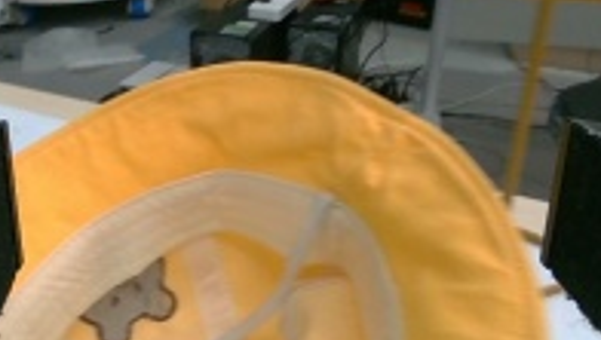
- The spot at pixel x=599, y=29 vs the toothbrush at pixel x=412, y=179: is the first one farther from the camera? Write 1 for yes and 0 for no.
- I can't tell, because I don't see any toothbrush.
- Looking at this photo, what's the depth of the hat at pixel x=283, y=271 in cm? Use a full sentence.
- Seen from the camera, the hat at pixel x=283, y=271 lies at a depth of 27.6 cm.
